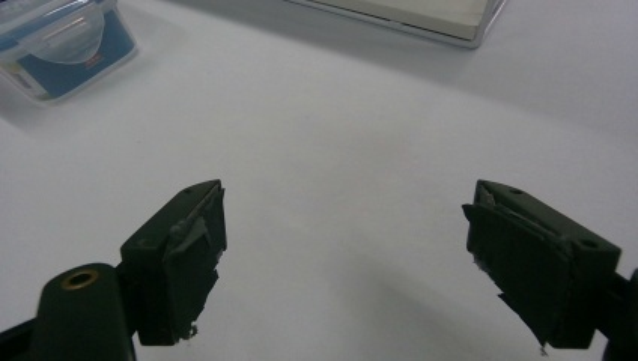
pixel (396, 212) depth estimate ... 0.161 m
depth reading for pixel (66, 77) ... 0.222 m
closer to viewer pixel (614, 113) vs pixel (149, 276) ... Pixel (149, 276)
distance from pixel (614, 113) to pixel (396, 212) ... 0.138 m
